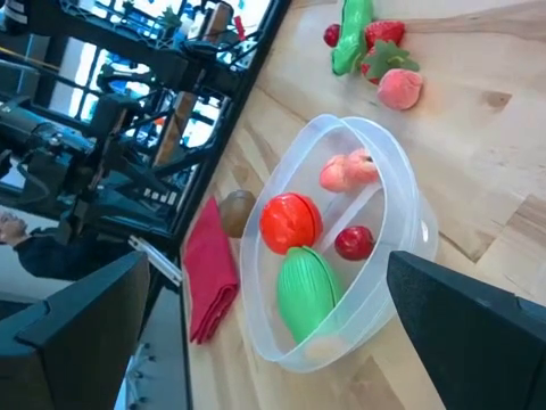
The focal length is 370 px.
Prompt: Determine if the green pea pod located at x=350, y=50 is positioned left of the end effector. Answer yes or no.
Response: no

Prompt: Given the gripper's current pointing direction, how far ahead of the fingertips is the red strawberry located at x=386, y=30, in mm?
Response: 251 mm forward.

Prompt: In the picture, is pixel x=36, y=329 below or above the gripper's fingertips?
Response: In the picture, pixel x=36, y=329 is below the gripper's fingertips.

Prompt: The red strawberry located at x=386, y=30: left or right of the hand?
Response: It's right for the red strawberry located at x=386, y=30.

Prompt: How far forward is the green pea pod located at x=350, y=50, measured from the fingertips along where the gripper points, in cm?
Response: 28.5 cm forward.

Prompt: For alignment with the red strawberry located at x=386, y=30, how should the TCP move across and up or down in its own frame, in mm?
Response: Move the gripper 110 mm right and 82 mm up.

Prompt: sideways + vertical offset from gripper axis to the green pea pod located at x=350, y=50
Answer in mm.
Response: The alignment correction needed for the green pea pod located at x=350, y=50 in the tool frame is 90 mm right and 67 mm up.

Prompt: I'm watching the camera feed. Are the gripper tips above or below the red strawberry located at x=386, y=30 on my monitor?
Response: In the 2D image, the gripper tips are below the red strawberry located at x=386, y=30.

